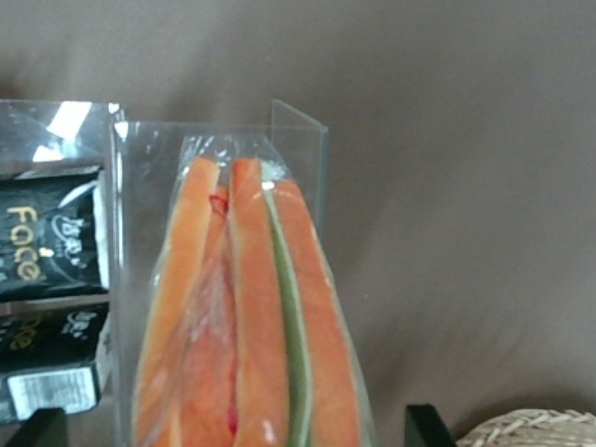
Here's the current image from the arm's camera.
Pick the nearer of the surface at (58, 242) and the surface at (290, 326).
The surface at (290, 326) is the nearer one.
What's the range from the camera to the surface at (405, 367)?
16.2 in, roughly.
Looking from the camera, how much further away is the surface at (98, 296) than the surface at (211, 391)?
5.4 in behind.
